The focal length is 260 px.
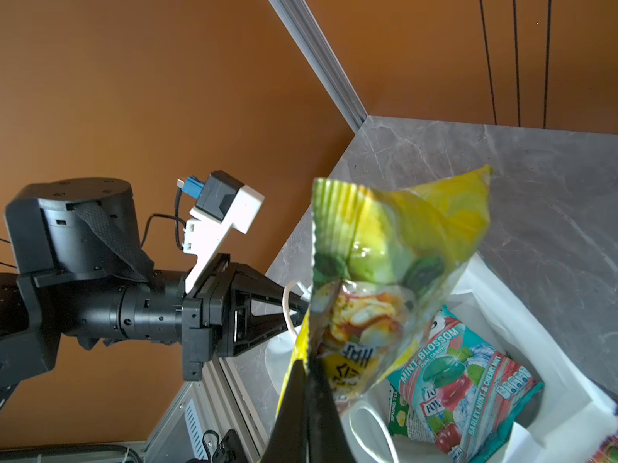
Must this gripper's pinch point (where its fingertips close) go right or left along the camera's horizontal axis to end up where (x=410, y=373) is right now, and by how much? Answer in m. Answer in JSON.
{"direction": "right", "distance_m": 0.132}

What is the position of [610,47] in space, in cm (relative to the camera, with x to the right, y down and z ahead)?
(35.4, -20.3, 30.2)

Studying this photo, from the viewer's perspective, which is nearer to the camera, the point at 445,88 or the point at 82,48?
the point at 82,48

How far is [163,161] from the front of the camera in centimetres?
50.1

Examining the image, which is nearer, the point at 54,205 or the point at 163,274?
the point at 54,205

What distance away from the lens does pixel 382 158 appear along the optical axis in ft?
2.052

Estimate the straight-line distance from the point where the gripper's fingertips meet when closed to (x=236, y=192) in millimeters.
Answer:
141

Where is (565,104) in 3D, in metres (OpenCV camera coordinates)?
(0.382, -0.178, 0.385)

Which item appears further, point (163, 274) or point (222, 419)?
point (222, 419)

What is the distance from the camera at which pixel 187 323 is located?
19.0 centimetres

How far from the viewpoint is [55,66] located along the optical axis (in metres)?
0.379

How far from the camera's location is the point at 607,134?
1.258ft

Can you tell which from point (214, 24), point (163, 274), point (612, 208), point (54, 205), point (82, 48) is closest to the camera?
point (54, 205)

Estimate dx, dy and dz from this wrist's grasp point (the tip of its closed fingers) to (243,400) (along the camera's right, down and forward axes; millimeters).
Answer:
(-142, 297, 481)

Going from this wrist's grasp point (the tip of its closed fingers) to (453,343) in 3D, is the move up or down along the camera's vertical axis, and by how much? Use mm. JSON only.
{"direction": "down", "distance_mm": 84}

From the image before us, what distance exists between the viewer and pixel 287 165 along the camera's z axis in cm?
66.1

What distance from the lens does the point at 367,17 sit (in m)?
0.462

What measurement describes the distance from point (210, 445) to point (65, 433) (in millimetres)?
319

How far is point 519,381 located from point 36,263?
0.436 m

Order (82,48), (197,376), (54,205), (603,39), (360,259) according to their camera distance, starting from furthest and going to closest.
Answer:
(82,48) > (603,39) > (197,376) > (54,205) > (360,259)

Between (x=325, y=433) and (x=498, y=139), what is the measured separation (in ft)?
1.888

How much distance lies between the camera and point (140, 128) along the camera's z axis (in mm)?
463

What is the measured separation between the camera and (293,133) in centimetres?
64.0

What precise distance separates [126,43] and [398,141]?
557 mm

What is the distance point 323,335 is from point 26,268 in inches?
8.65

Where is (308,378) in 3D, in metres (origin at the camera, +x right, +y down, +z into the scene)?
(0.000, 0.042, 0.082)

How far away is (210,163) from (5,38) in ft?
1.020
